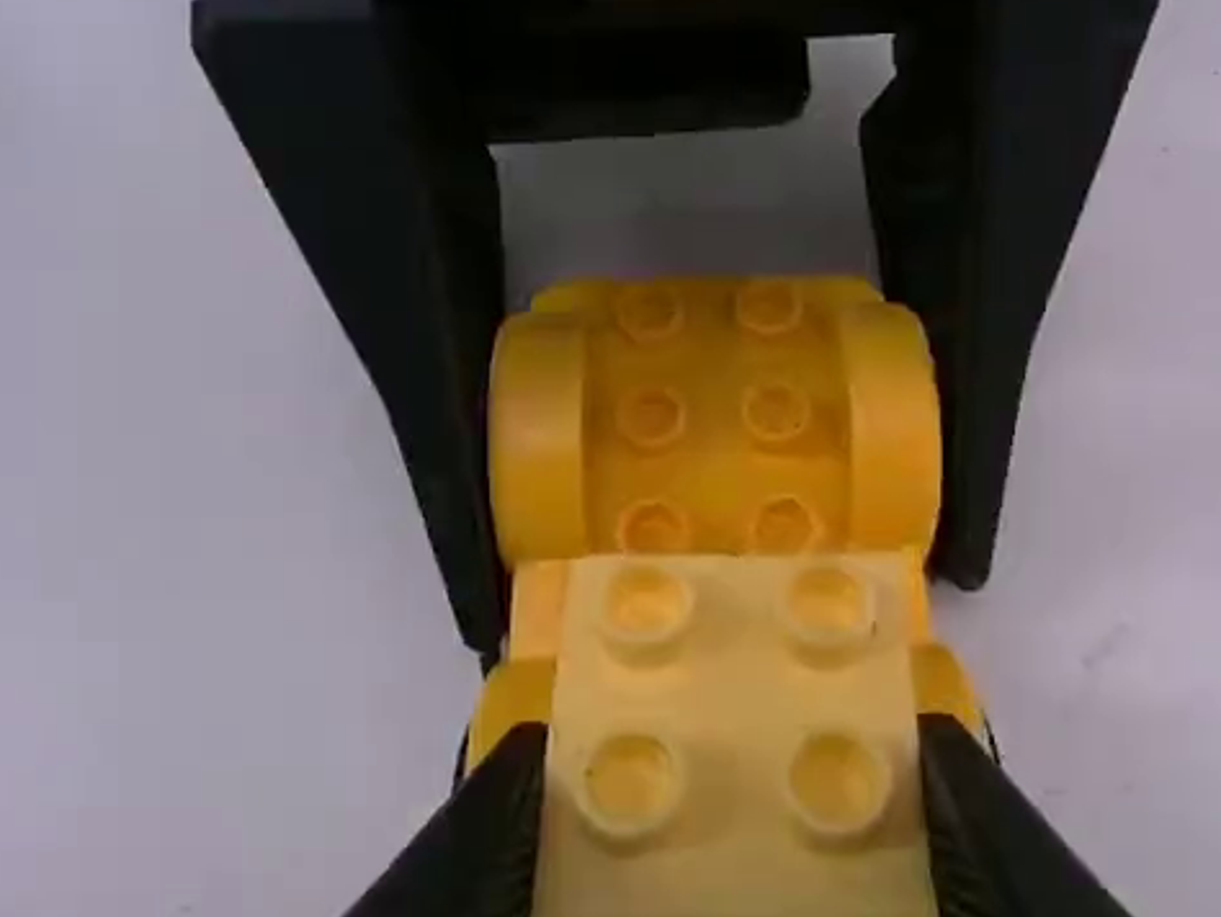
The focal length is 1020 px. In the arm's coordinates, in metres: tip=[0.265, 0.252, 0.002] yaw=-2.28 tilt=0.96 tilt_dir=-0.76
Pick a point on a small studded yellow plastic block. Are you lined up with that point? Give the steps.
Small studded yellow plastic block: at (676, 413)
Where the gripper would land if lowered straight down: (747, 776)
Gap right in the picture ≈ -0.008 m
Gap up in the picture ≈ 0.046 m
Picture right, in the arm's axes = (cos(yaw), sin(yaw)) = (cos(-2.28), sin(-2.28)) = (-0.651, -0.759)
Picture up, in the arm's axes = (-sin(yaw), cos(yaw)) = (0.759, -0.651)
Move = gap right × picture right + gap up × picture up = -0.008 × (-0.651, -0.759) + 0.046 × (0.759, -0.651) = (0.040, -0.024) m
New position = tip + move = (0.265, 0.252) + (0.040, -0.024) = (0.305, 0.228) m
Distance to move = √(0.040² + (-0.024)²) = 0.047 m
Lined up (within 0.02 m)? 0.047 ≥ 0.02, so no
